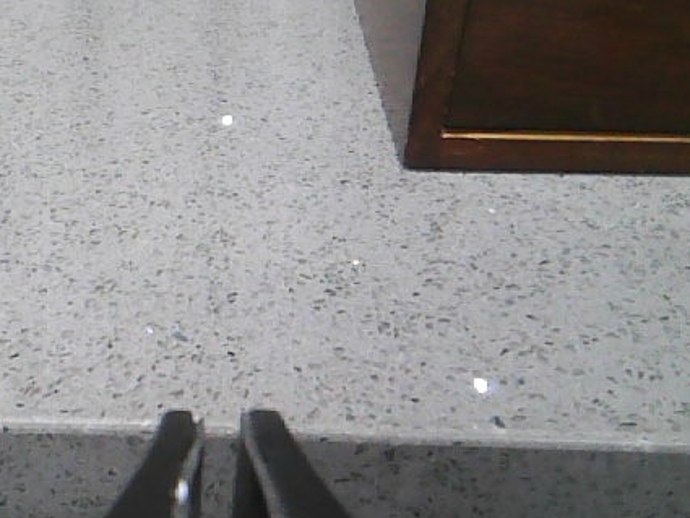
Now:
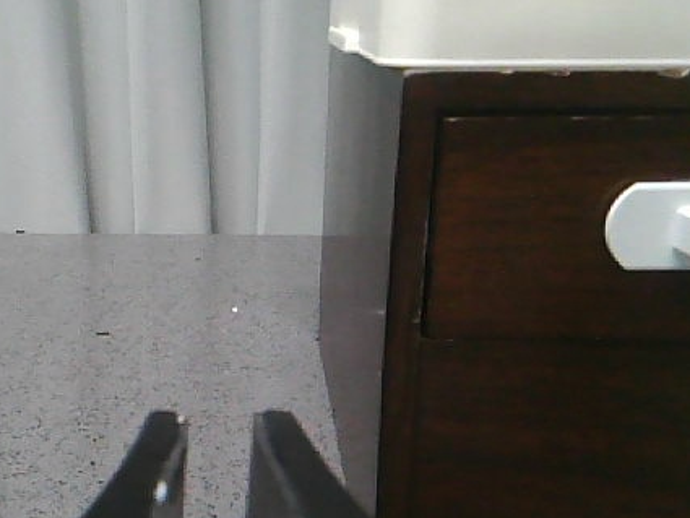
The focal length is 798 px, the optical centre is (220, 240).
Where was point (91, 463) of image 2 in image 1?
[85, 61]
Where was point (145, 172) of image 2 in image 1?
out of view
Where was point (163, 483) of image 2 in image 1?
on the gripper
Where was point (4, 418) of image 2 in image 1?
out of view
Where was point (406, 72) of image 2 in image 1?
out of view
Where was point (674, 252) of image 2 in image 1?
out of view
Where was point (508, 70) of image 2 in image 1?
out of view
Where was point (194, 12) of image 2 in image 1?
out of view
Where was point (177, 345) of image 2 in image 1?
out of view
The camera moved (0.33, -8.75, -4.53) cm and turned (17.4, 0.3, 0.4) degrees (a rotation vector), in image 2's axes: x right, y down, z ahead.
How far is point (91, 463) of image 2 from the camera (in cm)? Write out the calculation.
In image 1: (85, 61)
Lens distortion: small
With the camera's turn undone = (85, 61) rotated by (-17.4, -0.3, -0.4) degrees = (83, 307)
Shift in y = 307 − 463 = -156 px
Pixels from centre = 307 − 240 = 67 px
Depth = (focal length × move down − pixels from centre × move ahead) / shift = (798 × (-8.75) − 67 × (-4.53)) / (-156) = (-6982.5 − (-303.51)) / (-156) = -6678.99 / (-156) = 42.8 cm
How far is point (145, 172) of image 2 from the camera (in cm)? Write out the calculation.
In image 1: out of view, so can't triangulate
Estimated depth ≈ 82.0 cm
